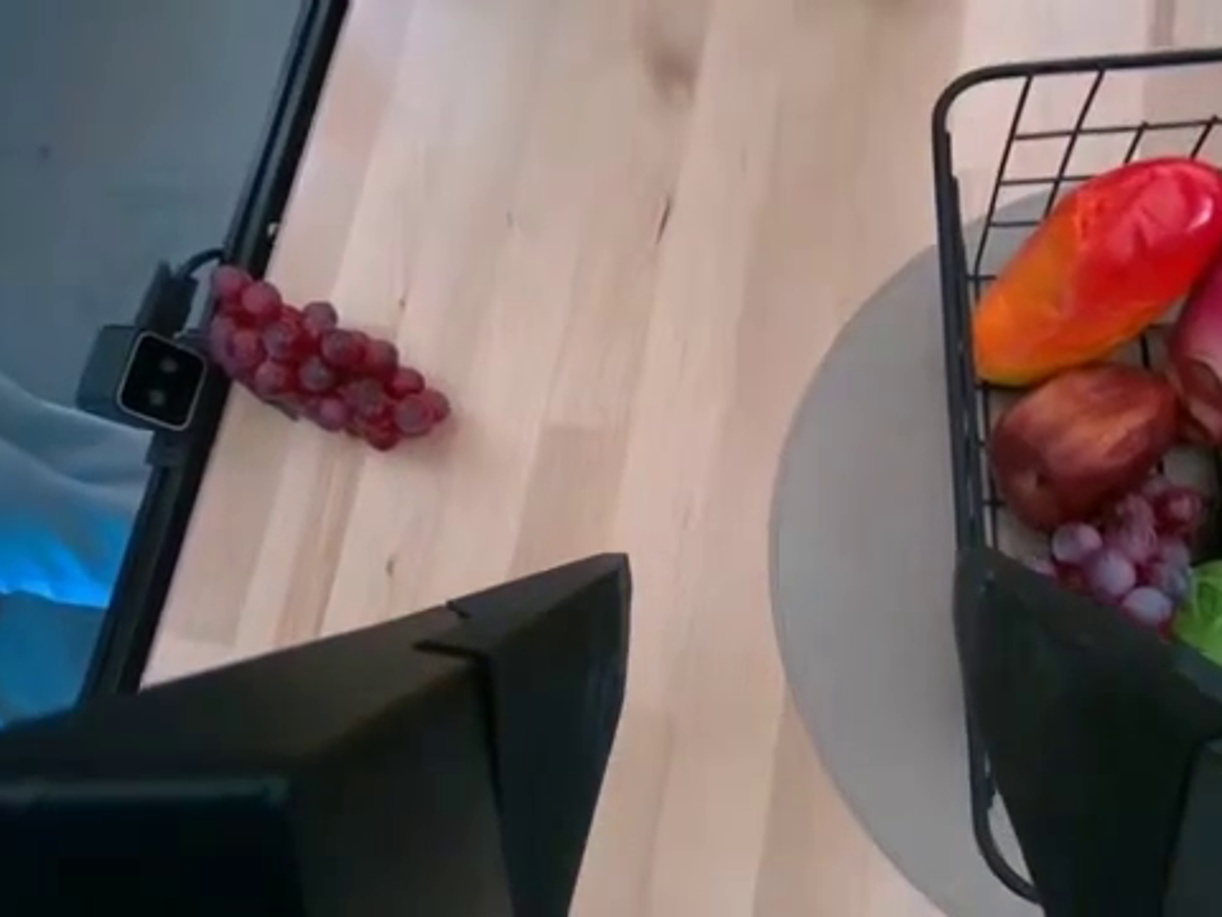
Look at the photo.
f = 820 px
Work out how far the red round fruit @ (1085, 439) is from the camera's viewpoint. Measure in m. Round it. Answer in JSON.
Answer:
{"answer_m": 0.32}
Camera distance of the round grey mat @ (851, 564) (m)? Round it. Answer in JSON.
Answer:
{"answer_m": 0.39}
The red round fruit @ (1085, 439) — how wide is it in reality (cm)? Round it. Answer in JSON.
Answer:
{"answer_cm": 5}
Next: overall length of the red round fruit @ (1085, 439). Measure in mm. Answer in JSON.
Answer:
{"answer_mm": 77}
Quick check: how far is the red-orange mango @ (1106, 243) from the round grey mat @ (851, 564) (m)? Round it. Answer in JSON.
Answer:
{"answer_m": 0.17}
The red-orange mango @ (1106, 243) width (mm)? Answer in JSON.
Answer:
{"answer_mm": 58}
